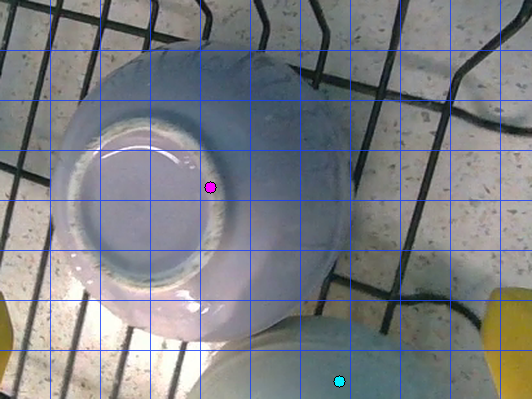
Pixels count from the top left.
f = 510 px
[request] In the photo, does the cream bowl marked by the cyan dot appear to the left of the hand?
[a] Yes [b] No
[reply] b
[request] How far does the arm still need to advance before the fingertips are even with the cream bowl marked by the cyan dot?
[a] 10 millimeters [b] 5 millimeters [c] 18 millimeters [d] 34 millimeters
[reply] d
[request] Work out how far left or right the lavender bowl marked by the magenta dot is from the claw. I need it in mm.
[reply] 9 millimeters to the left
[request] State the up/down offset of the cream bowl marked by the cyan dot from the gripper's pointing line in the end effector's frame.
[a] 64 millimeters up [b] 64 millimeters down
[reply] b
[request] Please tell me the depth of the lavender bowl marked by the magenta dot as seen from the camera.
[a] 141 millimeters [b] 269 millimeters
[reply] a
